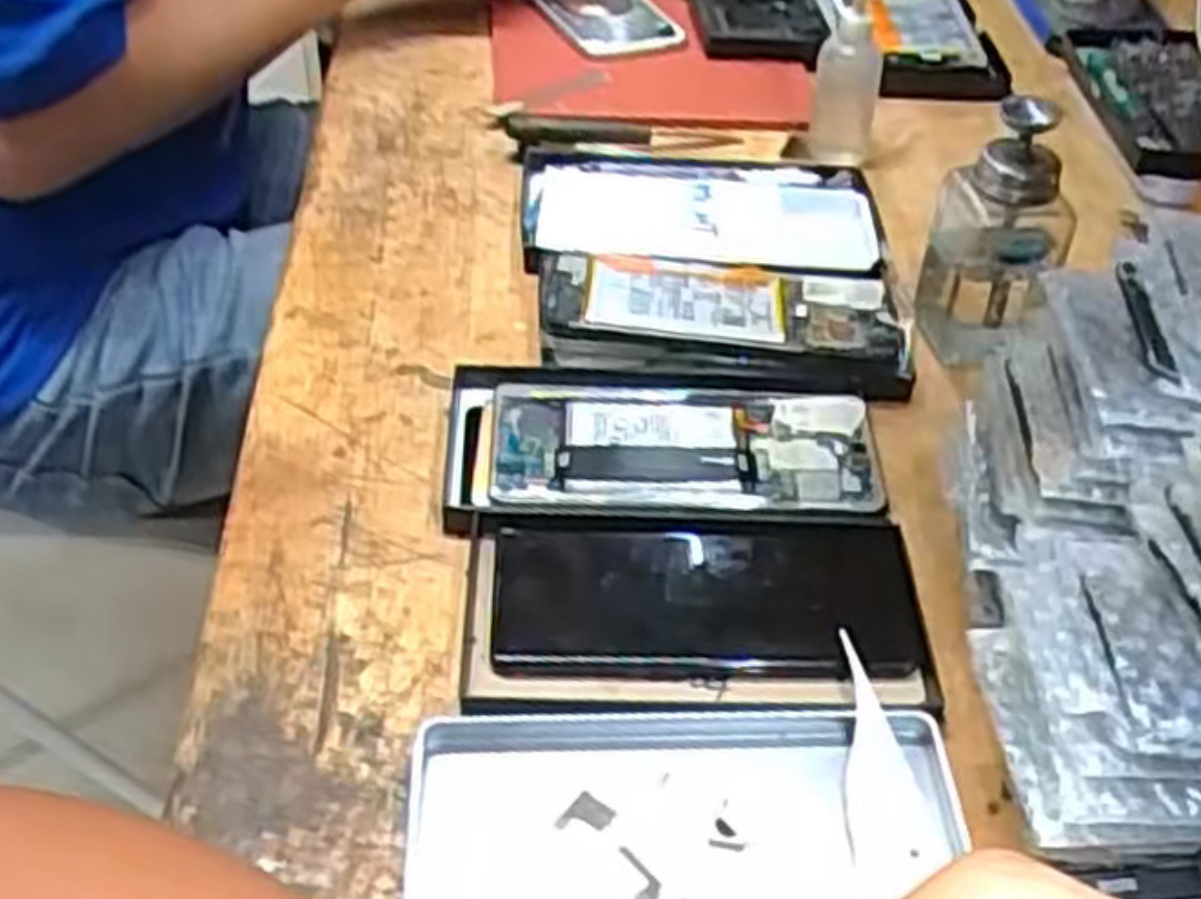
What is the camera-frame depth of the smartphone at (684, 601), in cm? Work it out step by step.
Edges: (490, 603), (919, 603)
Physical size across the view ≈ 16.7 cm
Size in pixels = 919 − 490 = 429 px
Focal length ≈ 1300 px
Depth = focal length × physical size ÷ size in pixels = 1300 × 16.7 ÷ 429 = 50.6 cm
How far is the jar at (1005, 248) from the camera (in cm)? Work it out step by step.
Edges: (1032, 97), (964, 367)
Physical size across the view ≈ 13.5 cm
Size in pixels = √((1032 − 964)² + (367 − 97)²) = 278 px
Depth = focal length × physical size ÷ size in pixels = 1300 × 13.5 ÷ 278 = 63.1 cm
